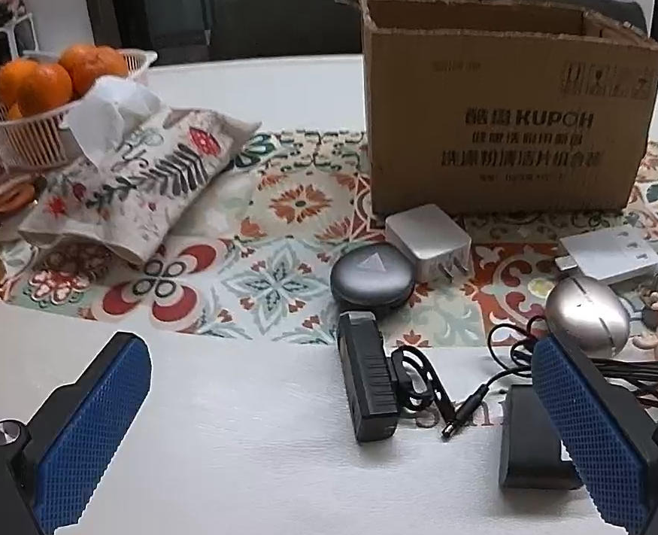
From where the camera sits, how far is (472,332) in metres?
0.28

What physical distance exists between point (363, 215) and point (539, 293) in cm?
15.5

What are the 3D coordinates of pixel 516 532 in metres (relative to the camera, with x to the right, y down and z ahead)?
(0.087, 0.130, 0.183)

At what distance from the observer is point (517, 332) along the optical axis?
0.898ft

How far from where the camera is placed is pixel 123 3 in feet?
4.93

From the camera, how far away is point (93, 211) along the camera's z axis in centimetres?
33.0

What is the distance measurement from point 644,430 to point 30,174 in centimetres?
60.7

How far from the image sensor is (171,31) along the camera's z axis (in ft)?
5.24

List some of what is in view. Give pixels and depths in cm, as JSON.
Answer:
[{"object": "grey round case", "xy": [373, 277], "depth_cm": 28.5}, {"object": "open cardboard box", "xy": [512, 115], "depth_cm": 29.5}, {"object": "table", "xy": [271, 521], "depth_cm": 20.2}, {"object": "white charger", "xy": [427, 241], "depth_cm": 31.3}, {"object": "fabric tissue pouch", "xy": [144, 175], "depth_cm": 34.1}]

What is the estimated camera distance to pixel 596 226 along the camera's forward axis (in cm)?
34.0

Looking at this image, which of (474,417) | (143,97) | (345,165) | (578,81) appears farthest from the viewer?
(345,165)

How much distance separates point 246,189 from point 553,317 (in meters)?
0.29

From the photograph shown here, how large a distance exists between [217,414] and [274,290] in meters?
0.10

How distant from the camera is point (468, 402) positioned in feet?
0.77

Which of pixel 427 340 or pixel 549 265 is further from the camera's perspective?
pixel 549 265

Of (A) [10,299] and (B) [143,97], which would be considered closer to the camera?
(A) [10,299]

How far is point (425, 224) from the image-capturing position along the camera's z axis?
0.33 meters

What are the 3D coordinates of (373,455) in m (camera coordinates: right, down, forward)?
(0.022, 0.098, 0.225)
